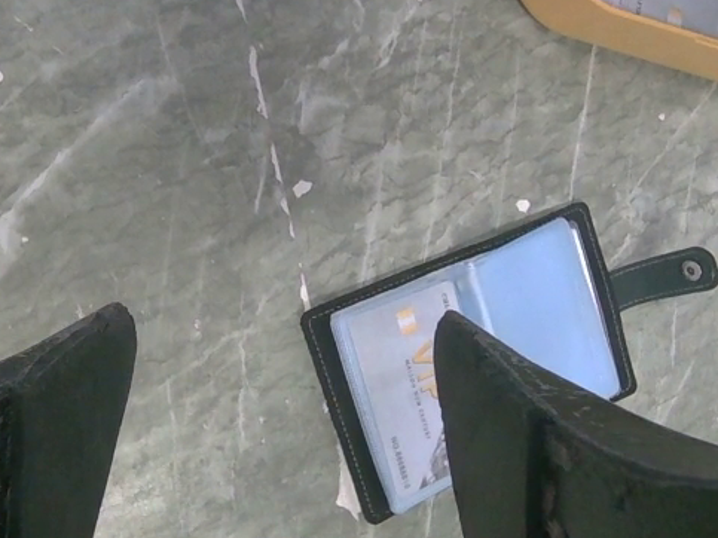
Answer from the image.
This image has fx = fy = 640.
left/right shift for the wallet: Right: 4 inches
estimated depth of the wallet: 12 inches
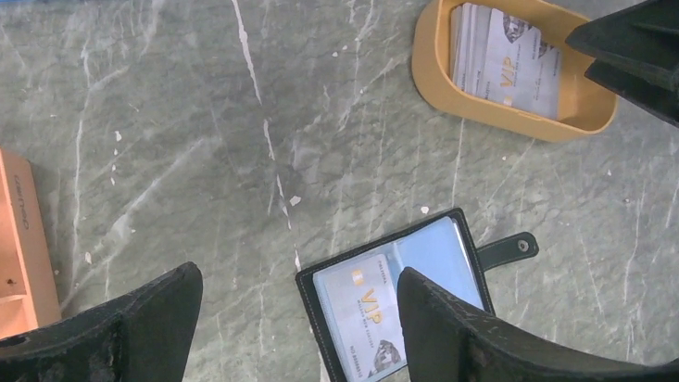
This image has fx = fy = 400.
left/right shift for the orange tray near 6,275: Left: 7 inches
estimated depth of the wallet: 12 inches
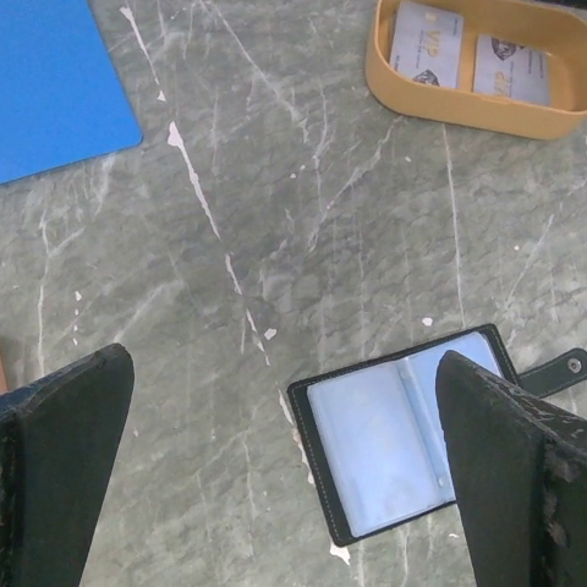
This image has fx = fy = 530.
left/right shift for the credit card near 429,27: Right: 4 inches
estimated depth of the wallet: 13 inches
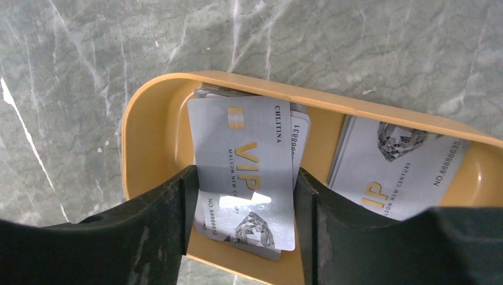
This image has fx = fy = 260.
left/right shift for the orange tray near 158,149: Left: 2 inches
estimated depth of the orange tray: 6 inches
